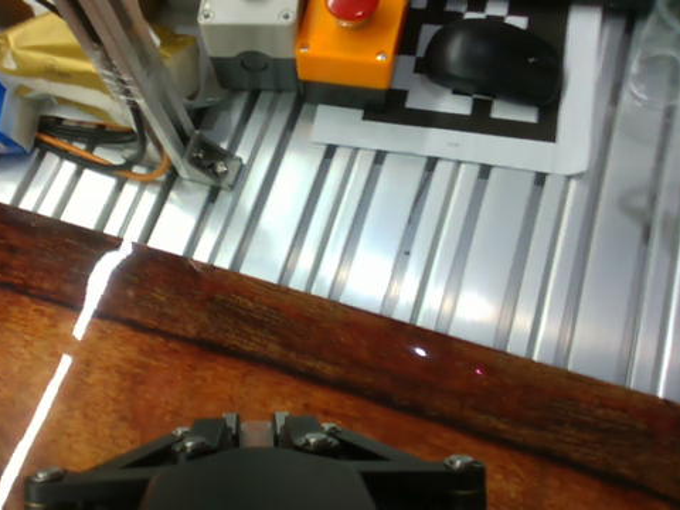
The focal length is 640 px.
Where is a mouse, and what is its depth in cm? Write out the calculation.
Position in the image: (490, 58)
Endpoints: (426, 47), (562, 70)
Size in pixels = √((562 − 426)² + (70 − 47)²) = 138 px
Physical size ≈ 10.6 cm
Distance = focal length × physical size ÷ size in pixels = 640 × 10.6 ÷ 138 = 49.2 cm
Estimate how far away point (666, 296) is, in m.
0.446
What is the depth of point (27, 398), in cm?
47.7
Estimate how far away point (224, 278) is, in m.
0.492
